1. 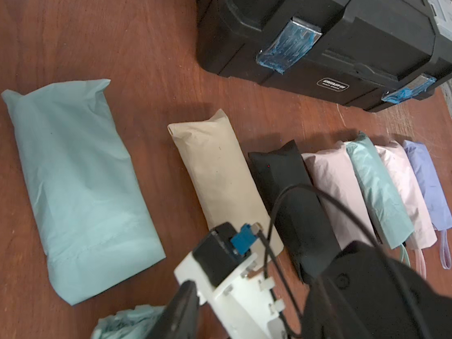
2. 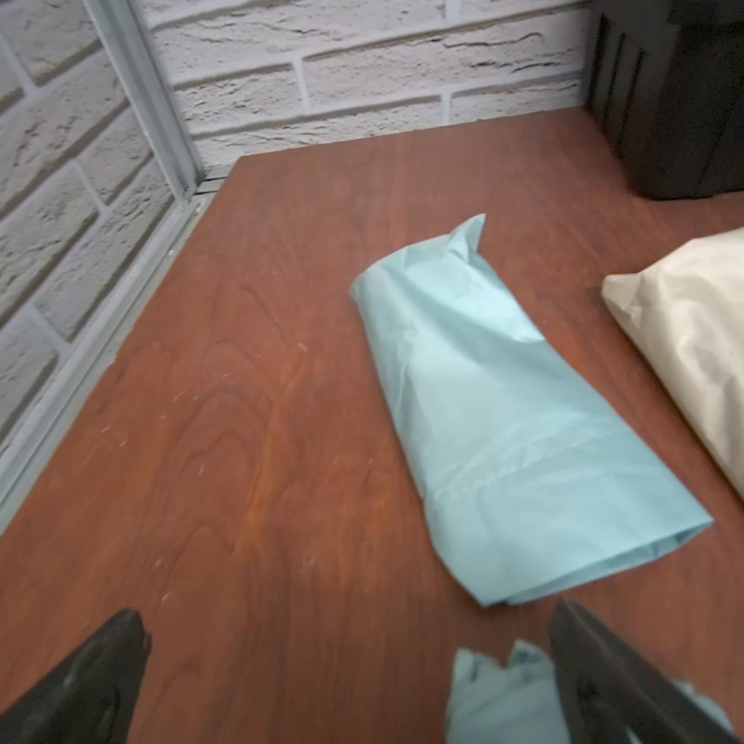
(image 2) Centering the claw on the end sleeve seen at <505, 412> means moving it 59 mm right and 7 mm up.
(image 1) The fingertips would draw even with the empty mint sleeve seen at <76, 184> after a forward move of 126 mm.
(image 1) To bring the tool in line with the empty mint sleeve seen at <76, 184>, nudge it left.
